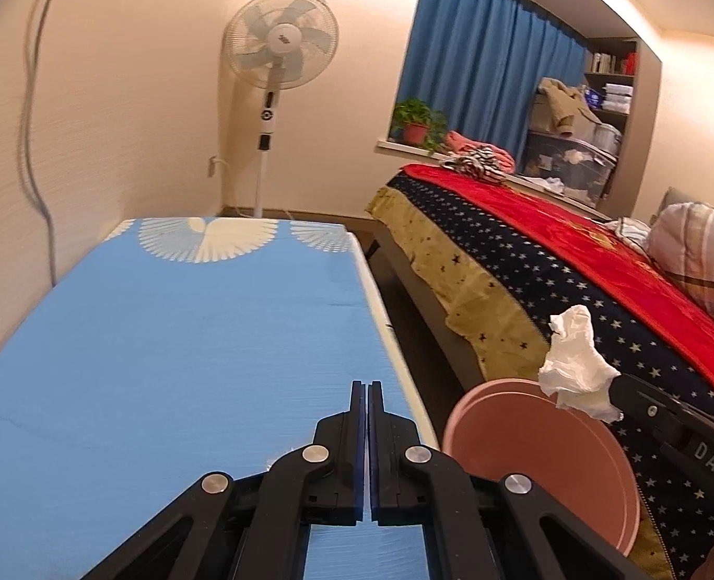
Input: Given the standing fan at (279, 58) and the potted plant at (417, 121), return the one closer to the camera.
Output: The standing fan.
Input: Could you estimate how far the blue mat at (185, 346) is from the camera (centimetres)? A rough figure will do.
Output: 28 cm.
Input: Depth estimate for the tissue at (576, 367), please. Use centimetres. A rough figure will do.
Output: 16 cm.
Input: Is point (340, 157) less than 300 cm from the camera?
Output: Yep.
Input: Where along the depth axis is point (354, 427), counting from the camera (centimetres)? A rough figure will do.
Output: 9 cm.
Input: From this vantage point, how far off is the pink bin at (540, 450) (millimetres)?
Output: 323 mm.
